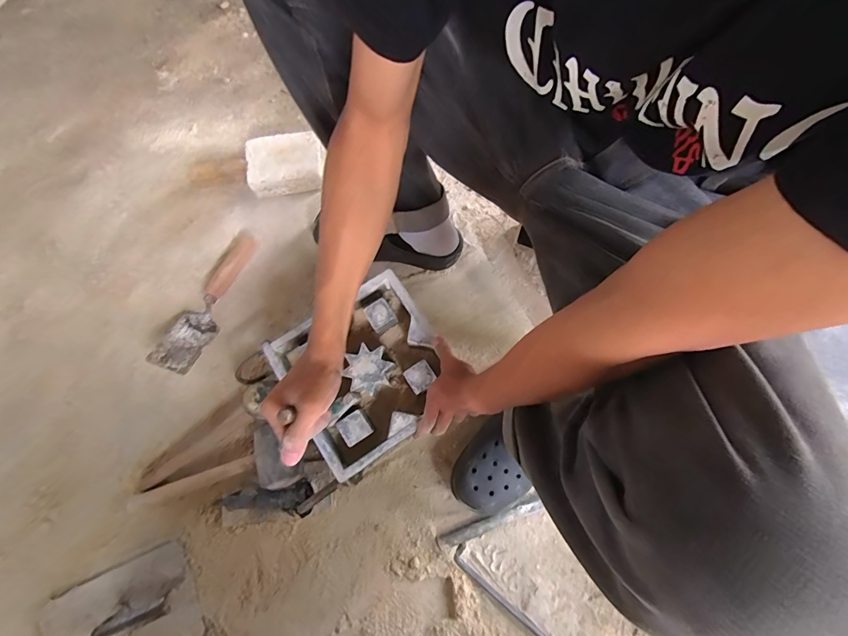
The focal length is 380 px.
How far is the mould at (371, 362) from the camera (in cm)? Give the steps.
Endpoints: (274, 376), (410, 294)
Real size ~ 24.1 cm
Size in pixels = sqrt((410 - 274)**2 + (376 - 294)**2) = 159 px
Depth = focal length * real size / size in pixels = 380 * 24.1 / 159 = 57.6 cm
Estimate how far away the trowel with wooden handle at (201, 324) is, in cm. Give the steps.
Endpoints: (257, 240), (163, 369)
Real size ~ 28.9 cm
Size in pixels = sqrt((257 - 163)**2 + (369 - 240)**2) = 160 px
Depth = focal length * real size / size in pixels = 380 * 28.9 / 160 = 68.6 cm
